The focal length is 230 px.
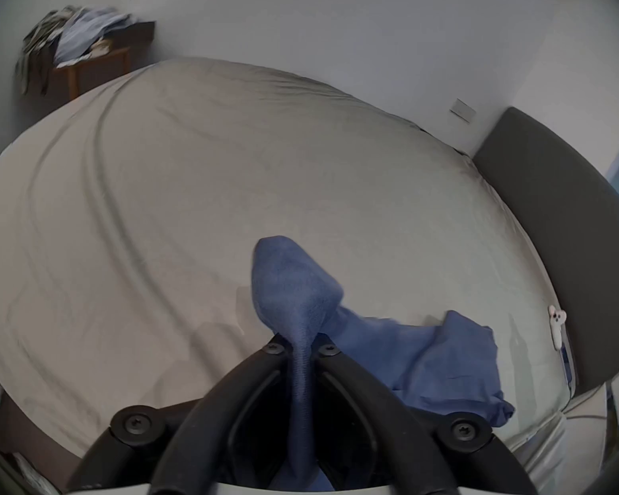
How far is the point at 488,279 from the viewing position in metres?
0.426

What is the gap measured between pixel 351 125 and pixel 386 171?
11.02 inches

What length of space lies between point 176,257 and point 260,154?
27.2 centimetres

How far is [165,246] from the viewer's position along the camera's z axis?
9.56 inches

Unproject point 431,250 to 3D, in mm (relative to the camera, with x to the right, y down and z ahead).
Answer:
(242, 8, 408)

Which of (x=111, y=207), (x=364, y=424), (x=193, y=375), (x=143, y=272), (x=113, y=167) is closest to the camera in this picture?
(x=364, y=424)

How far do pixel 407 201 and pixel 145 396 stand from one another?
0.571 metres

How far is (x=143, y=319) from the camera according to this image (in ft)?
0.611

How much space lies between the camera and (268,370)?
7.5 centimetres

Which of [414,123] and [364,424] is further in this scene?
[414,123]

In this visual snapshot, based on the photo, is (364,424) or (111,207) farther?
(111,207)

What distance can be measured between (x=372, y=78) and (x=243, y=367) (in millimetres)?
1366

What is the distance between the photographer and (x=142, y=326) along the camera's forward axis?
0.598 feet

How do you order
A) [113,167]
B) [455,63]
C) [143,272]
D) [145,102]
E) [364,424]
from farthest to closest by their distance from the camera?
[455,63], [145,102], [113,167], [143,272], [364,424]

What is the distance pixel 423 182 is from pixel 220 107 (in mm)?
625

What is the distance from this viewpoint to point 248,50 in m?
0.894

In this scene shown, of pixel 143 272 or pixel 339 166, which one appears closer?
pixel 143 272

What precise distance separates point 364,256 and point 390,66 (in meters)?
1.184

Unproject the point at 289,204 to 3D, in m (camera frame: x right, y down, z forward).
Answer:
(-0.032, -0.069, 0.355)

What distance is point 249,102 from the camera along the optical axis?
582 mm

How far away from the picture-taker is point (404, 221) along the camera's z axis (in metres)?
0.436

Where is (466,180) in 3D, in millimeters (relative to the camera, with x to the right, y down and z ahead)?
(713, -295, 838)

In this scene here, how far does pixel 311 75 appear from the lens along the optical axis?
99.6 cm
